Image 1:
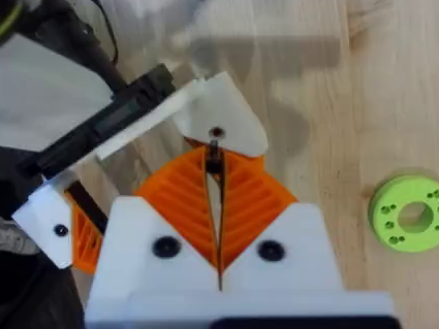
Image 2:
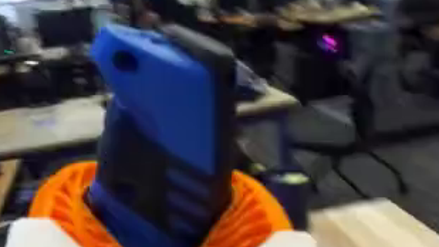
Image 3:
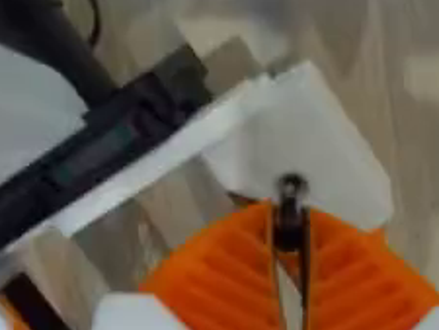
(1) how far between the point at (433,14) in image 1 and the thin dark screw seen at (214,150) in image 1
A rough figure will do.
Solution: Close to 32 cm.
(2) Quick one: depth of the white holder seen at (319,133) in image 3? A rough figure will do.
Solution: I'd estimate 21 cm.
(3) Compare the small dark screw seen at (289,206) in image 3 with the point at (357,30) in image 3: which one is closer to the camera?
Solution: The nearer one is the small dark screw seen at (289,206) in image 3.
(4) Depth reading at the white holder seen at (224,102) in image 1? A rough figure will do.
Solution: Roughly 22 cm from the viewpoint.
